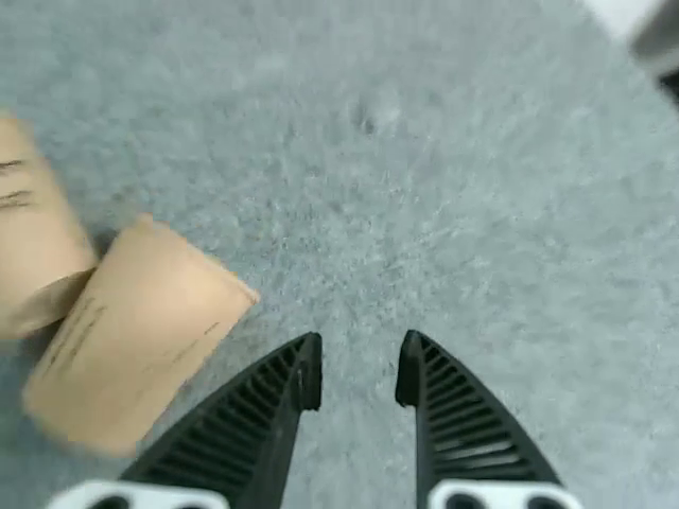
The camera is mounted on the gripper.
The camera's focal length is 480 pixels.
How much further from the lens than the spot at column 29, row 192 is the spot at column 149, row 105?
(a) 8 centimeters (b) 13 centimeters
(a)
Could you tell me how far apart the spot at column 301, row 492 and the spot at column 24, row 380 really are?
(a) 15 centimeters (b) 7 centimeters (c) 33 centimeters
(a)
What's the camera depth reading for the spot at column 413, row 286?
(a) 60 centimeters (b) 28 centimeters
(b)
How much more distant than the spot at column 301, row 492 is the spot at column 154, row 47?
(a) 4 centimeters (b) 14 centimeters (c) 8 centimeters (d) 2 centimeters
(c)
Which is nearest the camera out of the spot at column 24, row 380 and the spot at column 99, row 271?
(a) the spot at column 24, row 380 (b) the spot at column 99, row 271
(b)
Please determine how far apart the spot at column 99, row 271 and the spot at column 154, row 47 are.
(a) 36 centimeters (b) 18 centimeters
(b)
